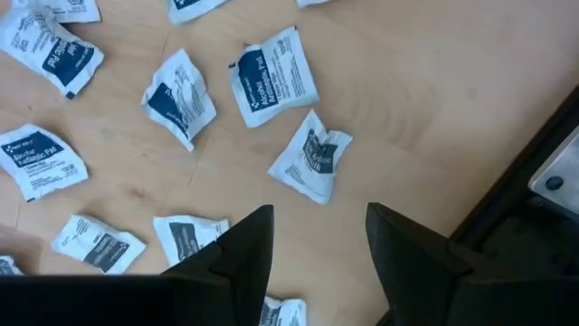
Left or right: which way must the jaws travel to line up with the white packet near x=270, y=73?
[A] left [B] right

A

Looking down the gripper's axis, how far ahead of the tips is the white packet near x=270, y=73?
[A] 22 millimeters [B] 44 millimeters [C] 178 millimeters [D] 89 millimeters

D

